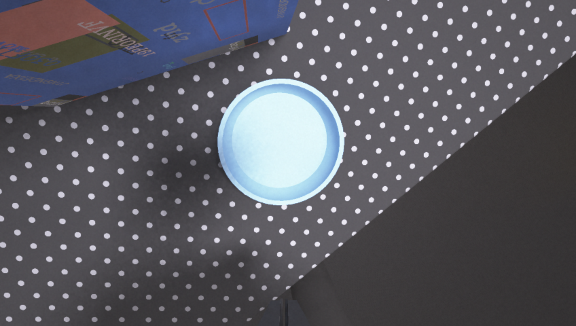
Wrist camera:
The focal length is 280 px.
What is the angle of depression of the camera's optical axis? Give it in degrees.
78
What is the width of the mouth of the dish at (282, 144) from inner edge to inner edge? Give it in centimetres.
6.8
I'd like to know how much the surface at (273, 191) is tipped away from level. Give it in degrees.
71
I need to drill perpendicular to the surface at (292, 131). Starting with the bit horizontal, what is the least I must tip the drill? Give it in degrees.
90
